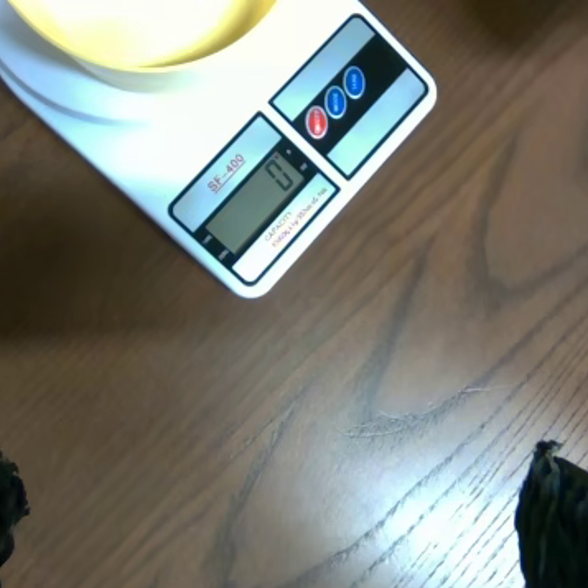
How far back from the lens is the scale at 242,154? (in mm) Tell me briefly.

It's 259 mm away.

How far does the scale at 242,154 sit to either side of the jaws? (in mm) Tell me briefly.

From here, 15 mm to the left.

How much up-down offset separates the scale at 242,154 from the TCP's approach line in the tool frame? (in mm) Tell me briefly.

The scale at 242,154 is 20 mm up.

